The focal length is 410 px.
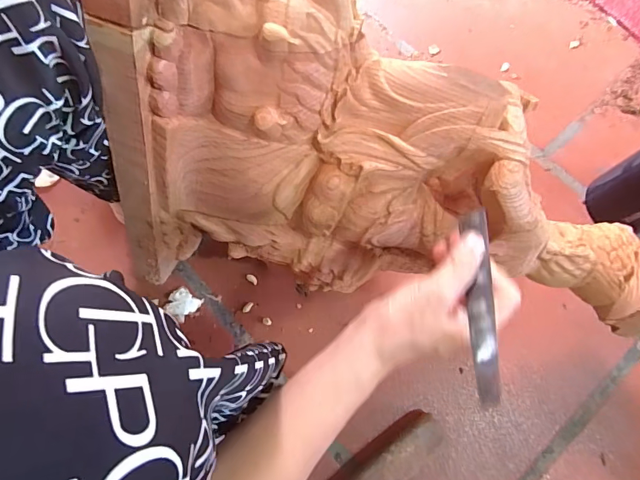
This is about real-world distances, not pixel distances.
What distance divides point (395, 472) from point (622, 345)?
1.150ft

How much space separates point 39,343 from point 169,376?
42 millimetres

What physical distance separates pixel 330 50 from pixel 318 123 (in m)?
0.054

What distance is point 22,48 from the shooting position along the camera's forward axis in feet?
0.667

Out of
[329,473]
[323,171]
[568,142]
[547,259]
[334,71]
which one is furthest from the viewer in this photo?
[568,142]

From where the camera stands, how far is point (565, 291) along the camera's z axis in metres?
0.594

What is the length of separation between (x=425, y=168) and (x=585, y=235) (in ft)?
0.676

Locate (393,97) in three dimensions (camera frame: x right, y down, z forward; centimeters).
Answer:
(5.6, -10.9, 31.8)

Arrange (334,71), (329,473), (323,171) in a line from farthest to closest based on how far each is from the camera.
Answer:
(329,473) → (323,171) → (334,71)

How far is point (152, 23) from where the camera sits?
0.253m

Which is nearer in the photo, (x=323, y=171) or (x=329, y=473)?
(x=323, y=171)

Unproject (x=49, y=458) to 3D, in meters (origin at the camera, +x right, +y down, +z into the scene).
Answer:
(-0.069, 0.055, 0.101)

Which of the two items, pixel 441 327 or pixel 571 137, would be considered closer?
pixel 441 327

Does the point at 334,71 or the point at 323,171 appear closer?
the point at 334,71

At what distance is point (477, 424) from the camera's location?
544mm

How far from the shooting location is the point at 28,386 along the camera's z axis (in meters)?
0.101

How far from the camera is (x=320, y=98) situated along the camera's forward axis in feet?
0.996

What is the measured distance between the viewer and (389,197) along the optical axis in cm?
35.8

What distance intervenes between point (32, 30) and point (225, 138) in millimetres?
143

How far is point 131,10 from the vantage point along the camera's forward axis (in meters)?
0.235

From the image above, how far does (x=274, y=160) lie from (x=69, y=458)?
264 millimetres

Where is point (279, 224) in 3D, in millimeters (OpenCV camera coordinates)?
(-43, -16, 424)

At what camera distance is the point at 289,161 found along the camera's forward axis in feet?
1.114
